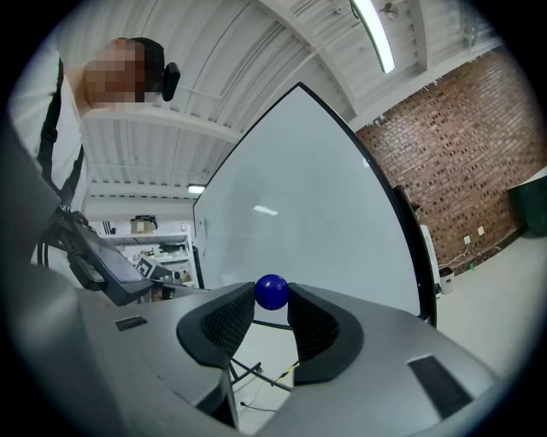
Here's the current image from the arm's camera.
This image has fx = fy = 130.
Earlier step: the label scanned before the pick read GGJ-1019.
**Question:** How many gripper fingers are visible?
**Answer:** There are two gripper fingers visible.

**Question:** Find the depth of the spot at pixel (355, 254). Answer in cm. Format: JSON
**Answer:** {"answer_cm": 30.2}

**Question:** Out of the small blue ball magnet near (272, 293) and the spot at pixel (210, 233), which one is the farther away? Format: JSON
**Answer:** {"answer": "spot at pixel (210, 233)"}

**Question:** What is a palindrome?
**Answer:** A palindrome is a word or phrase that reads the same forwards and backwards.

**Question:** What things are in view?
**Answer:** A blue ball held between two black gripper fingers, a large whiteboard, a person, shelves, a brick wall and ceiling lights are in view.

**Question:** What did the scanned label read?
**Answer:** GGJ-1019

**Question:** Range to the spot at pixel (379, 268)? Answer in cm. Format: JSON
**Answer:** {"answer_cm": 25.8}

**Question:** depth of the spot at pixel (264, 247)
Answer in cm. Format: JSON
**Answer:** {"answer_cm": 51.4}

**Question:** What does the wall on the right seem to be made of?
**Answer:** Brick

